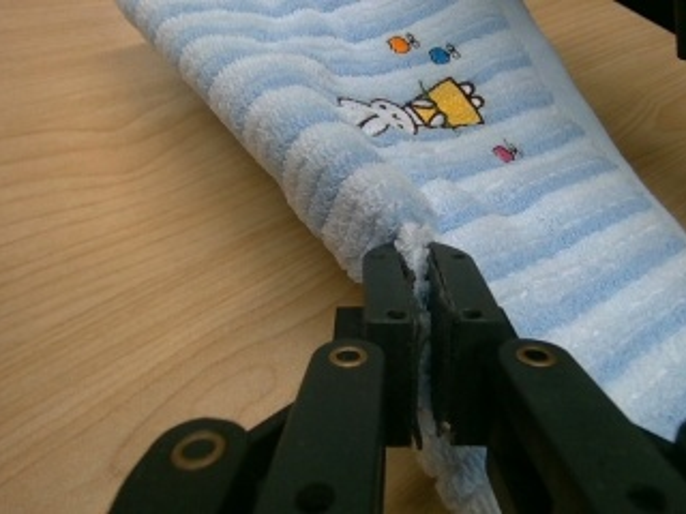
depth from camera for the point at (x=31, y=185)
In inches, please. Digits only.
6.4

depth from camera for the point at (x=108, y=446)
In inches, please. Digits only.
4.6

depth from camera for the point at (x=224, y=219)
In inches, please. Digits only.
6.4

depth from camera for the point at (x=37, y=365)
In inches, please. Digits only.
5.0

